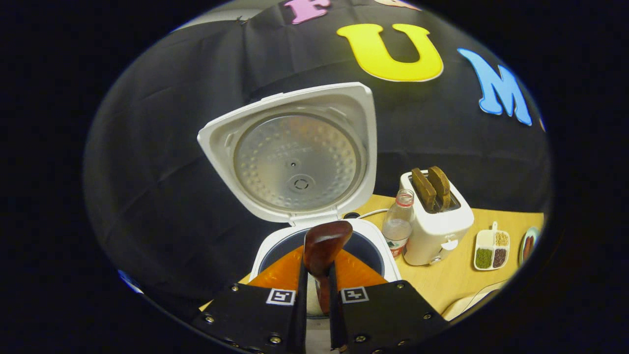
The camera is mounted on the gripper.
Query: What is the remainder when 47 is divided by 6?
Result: The remainder is 5.
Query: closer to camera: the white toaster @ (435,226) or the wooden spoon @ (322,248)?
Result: The wooden spoon
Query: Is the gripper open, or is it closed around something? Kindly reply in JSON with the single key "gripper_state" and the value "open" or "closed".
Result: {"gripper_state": "closed"}
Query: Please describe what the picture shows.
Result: The picture shows a gripper holding a dark brown utensil in front of a white appliance with a raised lid, with further items on a table and colourful letters on a black cloth backdrop.
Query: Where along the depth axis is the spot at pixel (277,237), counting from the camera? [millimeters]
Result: 283mm
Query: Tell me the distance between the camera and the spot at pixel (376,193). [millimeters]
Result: 752mm
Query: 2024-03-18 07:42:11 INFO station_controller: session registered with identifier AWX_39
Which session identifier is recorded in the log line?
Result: The recorded session identifier is AWX_39.
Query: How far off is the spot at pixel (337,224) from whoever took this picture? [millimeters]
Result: 96mm
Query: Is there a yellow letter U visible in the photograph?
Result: Yes, there is.
